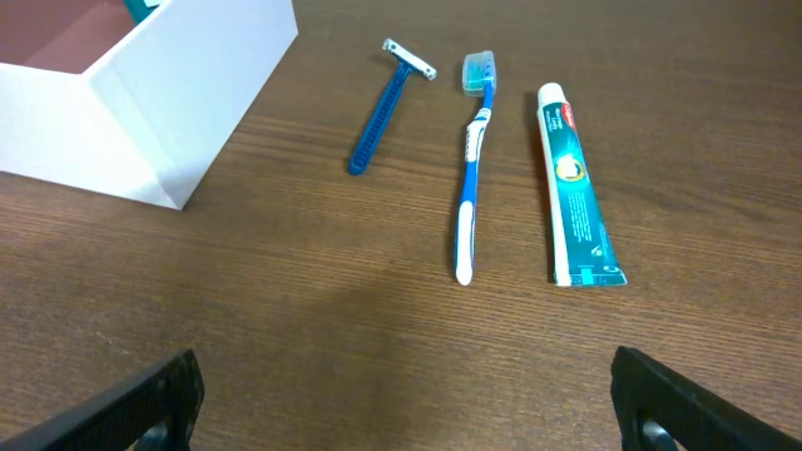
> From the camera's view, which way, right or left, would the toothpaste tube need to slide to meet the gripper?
left
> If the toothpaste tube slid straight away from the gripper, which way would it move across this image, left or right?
right
